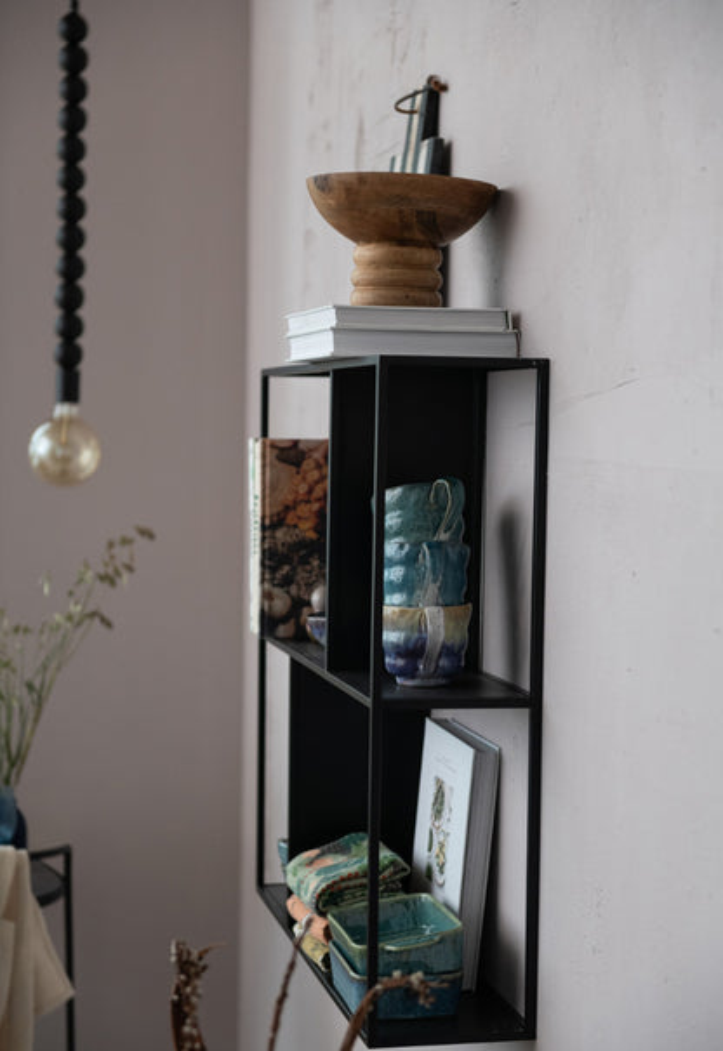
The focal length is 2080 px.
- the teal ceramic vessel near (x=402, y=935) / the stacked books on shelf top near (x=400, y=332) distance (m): 0.6
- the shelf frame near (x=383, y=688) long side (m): 0.7
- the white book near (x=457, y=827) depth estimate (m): 2.2
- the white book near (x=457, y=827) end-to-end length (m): 0.3
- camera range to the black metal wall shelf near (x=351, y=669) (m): 2.2
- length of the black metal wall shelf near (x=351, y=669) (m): 0.7
